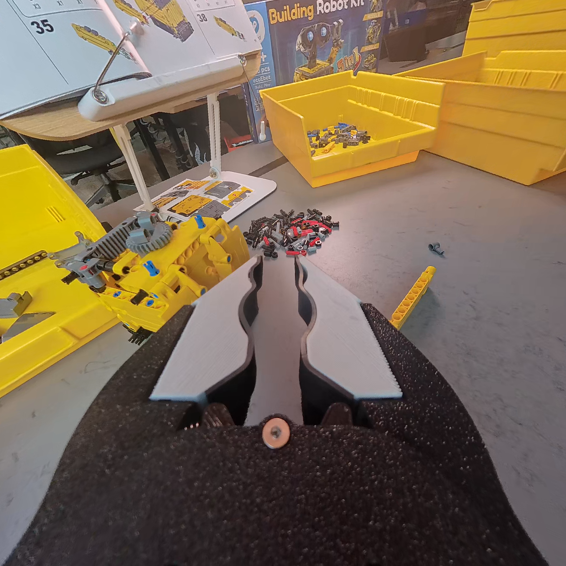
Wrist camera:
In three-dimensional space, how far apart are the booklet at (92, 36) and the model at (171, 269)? approx 9.0 inches
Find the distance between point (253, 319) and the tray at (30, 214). Looks like 15.2 inches.
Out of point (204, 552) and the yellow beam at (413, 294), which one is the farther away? The yellow beam at (413, 294) is the more distant one.
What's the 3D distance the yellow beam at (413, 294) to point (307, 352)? 6.1 inches or so.
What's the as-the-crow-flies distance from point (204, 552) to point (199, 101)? Best guess: 75.9 inches.
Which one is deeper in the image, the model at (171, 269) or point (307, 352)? The model at (171, 269) is the farther one.
